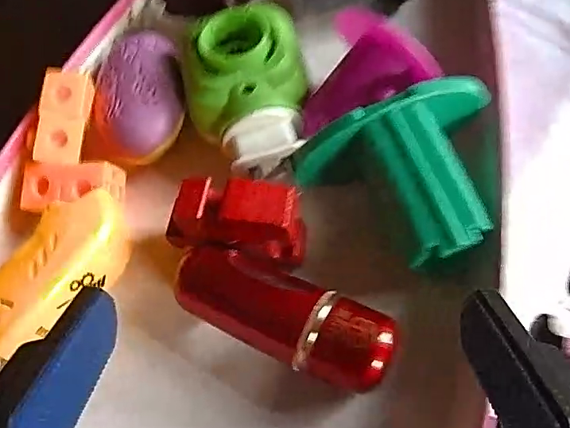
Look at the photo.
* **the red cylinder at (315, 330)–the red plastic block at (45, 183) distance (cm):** 12.1
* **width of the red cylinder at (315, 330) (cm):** 2.5
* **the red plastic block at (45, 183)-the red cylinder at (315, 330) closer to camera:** red cylinder
